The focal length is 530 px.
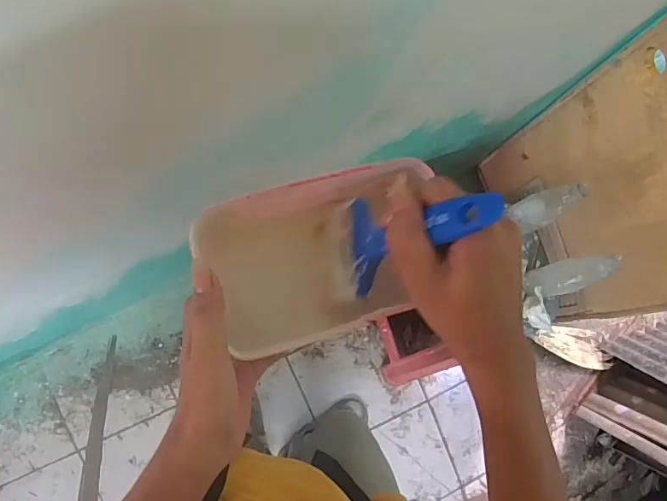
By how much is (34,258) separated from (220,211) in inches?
16.21

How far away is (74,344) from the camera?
1.211m

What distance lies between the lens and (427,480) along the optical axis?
1307 millimetres

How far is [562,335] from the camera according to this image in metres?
1.491

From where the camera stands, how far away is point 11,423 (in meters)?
1.142

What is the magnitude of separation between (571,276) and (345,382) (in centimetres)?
70.2

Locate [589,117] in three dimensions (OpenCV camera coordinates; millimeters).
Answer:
(549, -307, 1018)

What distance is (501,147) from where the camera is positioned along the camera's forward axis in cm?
140.6

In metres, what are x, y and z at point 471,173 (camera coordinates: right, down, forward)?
(0.423, -0.248, 1.580)

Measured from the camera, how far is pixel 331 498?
1.519 feet

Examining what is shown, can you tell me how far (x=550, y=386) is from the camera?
4.790 feet

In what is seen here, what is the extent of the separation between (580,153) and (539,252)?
26.1cm

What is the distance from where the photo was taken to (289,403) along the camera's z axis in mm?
1294

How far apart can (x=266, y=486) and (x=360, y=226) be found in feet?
0.871

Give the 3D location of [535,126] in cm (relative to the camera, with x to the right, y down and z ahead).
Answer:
(49.3, -32.0, 120.2)

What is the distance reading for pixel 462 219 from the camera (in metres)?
0.287
